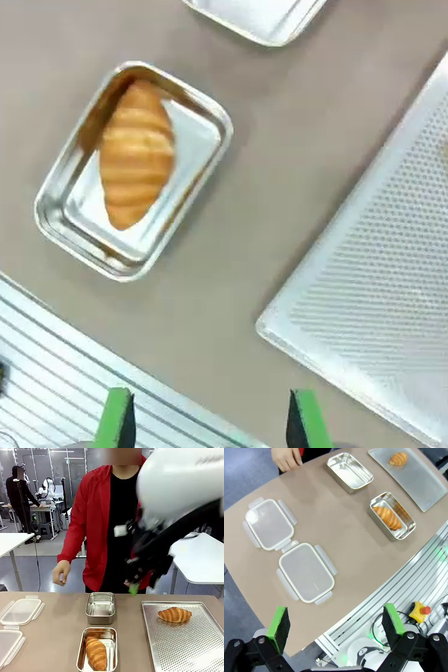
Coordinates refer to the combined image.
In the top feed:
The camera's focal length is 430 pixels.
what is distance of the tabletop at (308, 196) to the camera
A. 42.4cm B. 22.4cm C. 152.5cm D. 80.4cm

A.

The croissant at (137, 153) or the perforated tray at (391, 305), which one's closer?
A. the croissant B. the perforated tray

A.

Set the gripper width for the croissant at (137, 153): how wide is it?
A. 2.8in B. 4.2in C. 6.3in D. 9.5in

A.

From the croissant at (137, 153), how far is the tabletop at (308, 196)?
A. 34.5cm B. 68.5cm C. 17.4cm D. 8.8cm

C.

